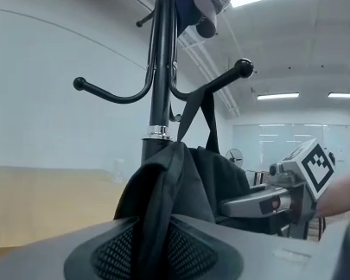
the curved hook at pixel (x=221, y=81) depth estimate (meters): 0.15
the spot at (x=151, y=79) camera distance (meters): 0.21
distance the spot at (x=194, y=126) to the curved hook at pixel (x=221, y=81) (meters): 2.64
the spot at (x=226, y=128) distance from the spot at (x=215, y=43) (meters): 2.86
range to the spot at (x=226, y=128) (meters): 4.82
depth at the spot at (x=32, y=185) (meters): 0.36
